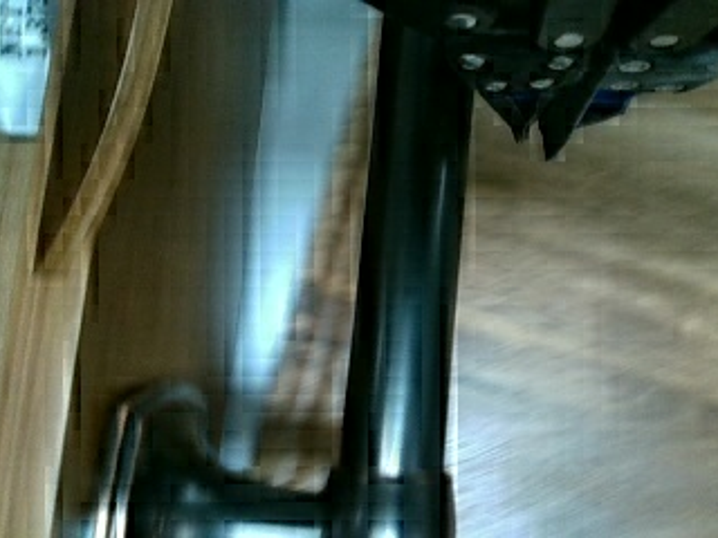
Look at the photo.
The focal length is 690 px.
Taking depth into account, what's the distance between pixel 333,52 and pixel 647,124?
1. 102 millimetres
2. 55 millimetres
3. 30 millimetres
1
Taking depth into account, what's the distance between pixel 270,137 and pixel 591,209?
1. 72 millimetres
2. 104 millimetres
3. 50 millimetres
2
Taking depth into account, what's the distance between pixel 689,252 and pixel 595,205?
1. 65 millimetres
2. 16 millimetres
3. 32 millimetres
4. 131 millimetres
3
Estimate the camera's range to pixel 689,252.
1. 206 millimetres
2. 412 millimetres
1
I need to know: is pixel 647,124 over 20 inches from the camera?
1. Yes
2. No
2
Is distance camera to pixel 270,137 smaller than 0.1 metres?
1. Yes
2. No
2
